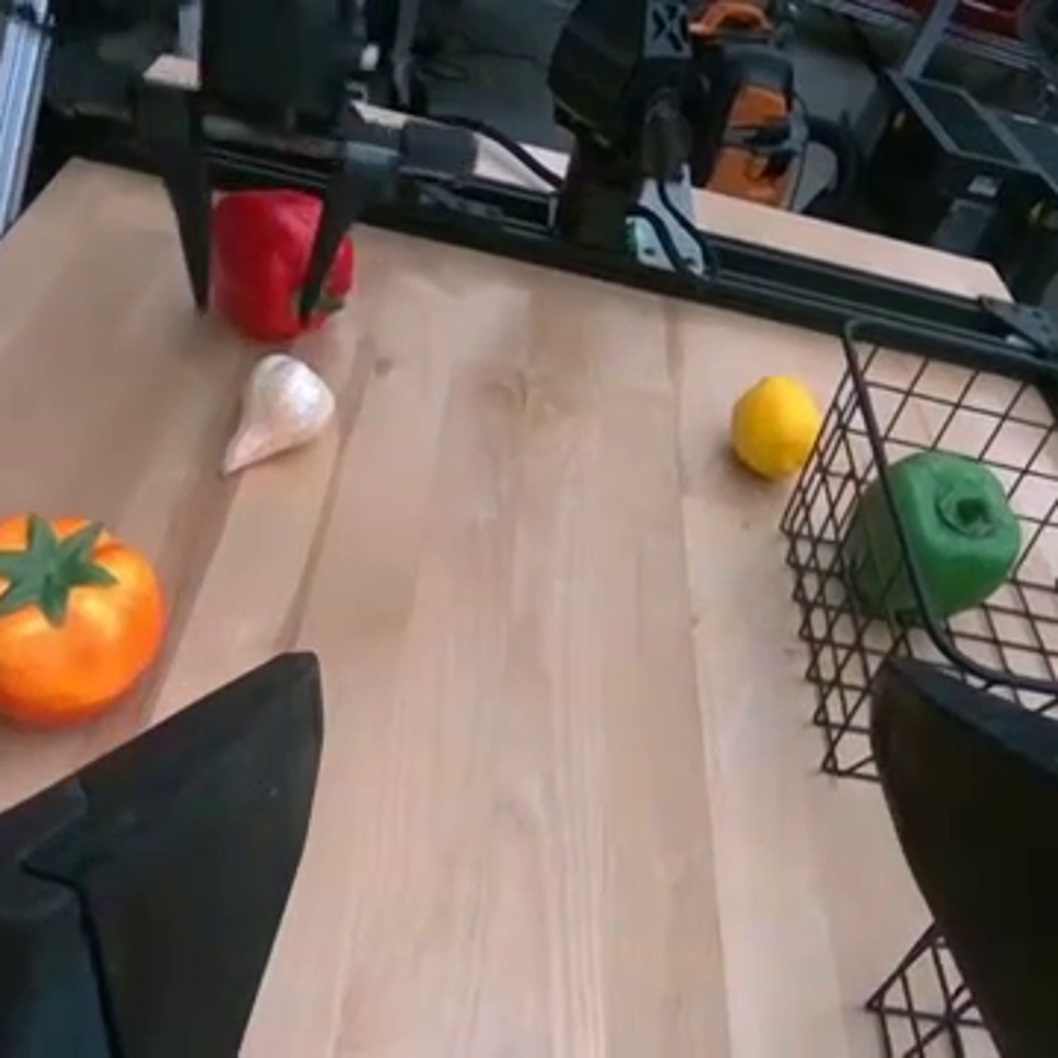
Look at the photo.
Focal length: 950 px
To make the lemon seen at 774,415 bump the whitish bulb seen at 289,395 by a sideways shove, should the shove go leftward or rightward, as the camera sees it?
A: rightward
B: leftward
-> B
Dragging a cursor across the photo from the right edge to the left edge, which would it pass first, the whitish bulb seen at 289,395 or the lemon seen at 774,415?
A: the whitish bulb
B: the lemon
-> B
